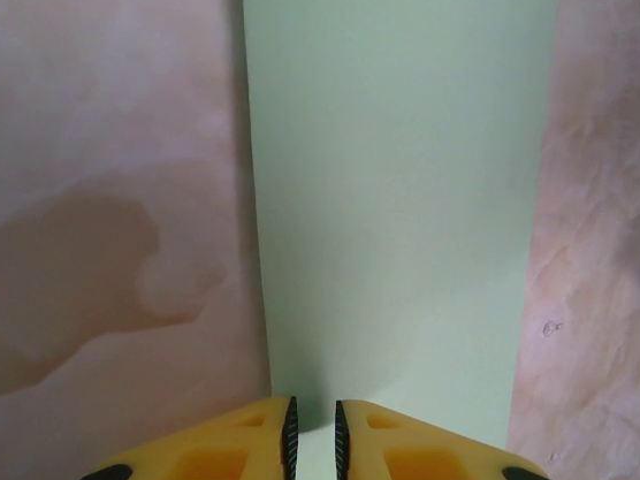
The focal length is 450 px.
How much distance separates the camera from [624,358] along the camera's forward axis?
217 mm

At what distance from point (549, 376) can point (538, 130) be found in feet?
0.320

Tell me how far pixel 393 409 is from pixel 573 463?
0.147 meters

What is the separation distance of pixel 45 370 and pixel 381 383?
0.254 feet

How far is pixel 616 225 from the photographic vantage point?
0.585ft

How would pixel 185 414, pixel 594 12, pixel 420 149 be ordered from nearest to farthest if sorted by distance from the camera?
pixel 185 414, pixel 420 149, pixel 594 12

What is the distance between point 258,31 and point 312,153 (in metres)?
0.024

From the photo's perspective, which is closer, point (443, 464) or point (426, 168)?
point (443, 464)

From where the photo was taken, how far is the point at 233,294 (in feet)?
0.283

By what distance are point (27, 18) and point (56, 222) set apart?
0.091ft

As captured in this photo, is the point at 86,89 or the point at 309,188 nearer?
the point at 86,89

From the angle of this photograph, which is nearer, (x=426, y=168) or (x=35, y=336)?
(x=35, y=336)

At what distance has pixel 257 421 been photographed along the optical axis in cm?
7.9

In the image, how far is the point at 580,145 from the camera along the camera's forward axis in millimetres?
149

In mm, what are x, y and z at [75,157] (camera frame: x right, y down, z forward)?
(-36, -12, 66)

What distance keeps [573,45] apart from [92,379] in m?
0.151

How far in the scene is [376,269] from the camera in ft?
0.350

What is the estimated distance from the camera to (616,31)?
0.147m

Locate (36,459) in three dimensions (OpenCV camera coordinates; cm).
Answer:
(-4.6, 3.6, 7.2)

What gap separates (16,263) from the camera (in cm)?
6.5

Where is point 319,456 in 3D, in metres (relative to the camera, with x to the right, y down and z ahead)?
(0.000, 0.053, 0.109)

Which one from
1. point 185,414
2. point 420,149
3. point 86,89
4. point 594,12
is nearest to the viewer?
point 86,89

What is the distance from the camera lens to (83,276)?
2.77 inches
